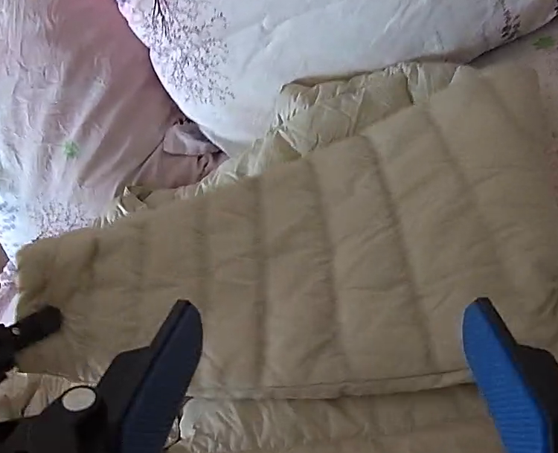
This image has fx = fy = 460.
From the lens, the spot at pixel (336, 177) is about 11.4 inches away.
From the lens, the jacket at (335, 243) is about 10.1 inches away.
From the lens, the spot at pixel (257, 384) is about 8.7 inches away.
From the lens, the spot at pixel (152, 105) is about 18.8 inches away.
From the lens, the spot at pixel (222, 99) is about 16.4 inches away.
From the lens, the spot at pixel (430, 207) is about 9.1 inches away.
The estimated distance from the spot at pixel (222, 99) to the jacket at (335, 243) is 8.8 inches.
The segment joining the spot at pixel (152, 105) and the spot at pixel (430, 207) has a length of 13.8 inches.
